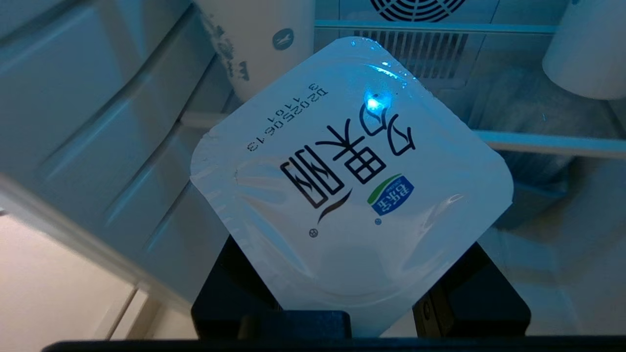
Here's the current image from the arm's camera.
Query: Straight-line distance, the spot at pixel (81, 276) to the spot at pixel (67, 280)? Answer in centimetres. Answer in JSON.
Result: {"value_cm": 1.5}
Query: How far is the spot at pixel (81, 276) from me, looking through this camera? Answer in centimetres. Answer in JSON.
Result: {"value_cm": 35.9}
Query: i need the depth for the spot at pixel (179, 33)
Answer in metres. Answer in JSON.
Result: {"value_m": 0.185}
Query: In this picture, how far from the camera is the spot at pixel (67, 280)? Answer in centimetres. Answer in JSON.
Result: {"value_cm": 35.7}
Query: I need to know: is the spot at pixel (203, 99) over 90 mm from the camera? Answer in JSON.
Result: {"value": true}
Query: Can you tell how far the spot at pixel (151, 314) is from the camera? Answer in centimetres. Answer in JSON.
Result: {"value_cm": 32.0}
